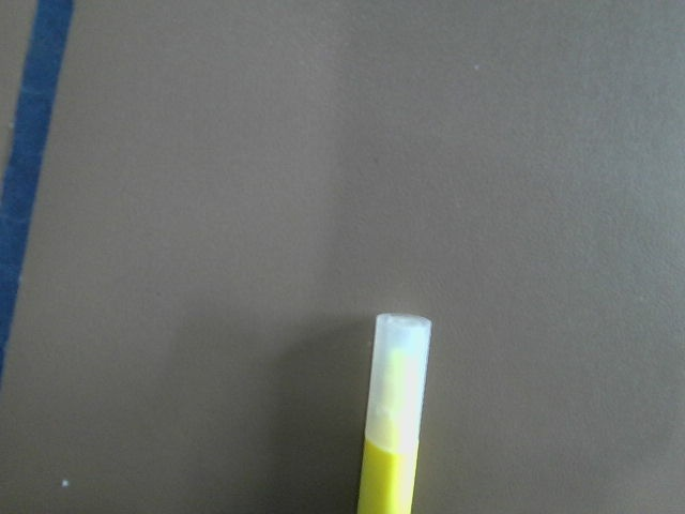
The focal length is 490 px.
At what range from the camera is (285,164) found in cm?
14.0

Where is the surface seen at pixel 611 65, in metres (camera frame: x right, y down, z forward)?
(0.076, -0.053, 0.139)

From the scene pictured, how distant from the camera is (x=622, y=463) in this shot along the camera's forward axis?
0.152 m

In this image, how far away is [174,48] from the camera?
13.6 cm

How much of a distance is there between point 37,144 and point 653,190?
176 mm

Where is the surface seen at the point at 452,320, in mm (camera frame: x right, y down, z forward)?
(32, 19, 146)

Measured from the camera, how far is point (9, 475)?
5.83 inches

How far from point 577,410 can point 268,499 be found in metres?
0.098

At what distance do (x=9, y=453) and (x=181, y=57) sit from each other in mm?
127

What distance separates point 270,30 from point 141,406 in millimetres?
114

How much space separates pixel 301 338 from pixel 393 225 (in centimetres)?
4.3

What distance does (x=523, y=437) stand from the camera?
151 mm

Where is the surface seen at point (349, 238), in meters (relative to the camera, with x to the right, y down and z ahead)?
(0.002, -0.005, 0.143)

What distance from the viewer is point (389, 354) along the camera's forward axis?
13.7 centimetres

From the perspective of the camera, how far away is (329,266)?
0.471 ft

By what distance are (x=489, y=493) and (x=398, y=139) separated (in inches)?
4.36

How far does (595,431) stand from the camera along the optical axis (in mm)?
151

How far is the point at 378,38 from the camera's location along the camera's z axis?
0.449ft
